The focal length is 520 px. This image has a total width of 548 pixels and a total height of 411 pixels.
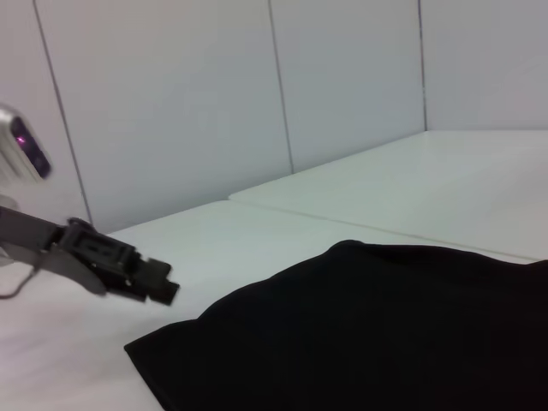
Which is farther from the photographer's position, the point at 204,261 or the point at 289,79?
the point at 289,79

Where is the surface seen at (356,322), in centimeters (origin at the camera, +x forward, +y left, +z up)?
(41.3, -6.1, -9.2)

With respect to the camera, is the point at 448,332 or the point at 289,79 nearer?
the point at 448,332

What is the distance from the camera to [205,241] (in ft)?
2.278

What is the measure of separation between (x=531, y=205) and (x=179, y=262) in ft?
1.400

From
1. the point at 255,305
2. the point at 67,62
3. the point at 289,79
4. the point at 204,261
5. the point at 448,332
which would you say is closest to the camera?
the point at 448,332

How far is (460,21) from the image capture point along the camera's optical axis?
1.087m

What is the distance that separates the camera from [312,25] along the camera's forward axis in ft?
3.327

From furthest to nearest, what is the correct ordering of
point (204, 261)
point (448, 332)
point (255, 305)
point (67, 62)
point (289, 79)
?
point (289, 79), point (67, 62), point (204, 261), point (255, 305), point (448, 332)

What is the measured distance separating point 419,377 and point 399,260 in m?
0.202

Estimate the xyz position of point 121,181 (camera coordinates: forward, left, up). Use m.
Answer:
(0.866, 0.263, 0.041)

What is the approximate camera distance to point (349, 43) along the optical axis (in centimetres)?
106.9

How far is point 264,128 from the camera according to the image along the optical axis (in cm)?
99.4

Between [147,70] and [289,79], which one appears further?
[289,79]

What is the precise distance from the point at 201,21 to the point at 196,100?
0.433ft

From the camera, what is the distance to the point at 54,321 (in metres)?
0.519

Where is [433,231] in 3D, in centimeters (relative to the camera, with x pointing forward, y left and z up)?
(58.8, -17.4, -2.8)

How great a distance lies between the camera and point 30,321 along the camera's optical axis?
1.731 feet

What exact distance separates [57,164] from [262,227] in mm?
346

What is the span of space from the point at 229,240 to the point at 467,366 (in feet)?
1.310

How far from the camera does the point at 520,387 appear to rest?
30.7 cm

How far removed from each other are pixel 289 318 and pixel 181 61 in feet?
1.939

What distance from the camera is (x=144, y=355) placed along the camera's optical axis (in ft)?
1.362
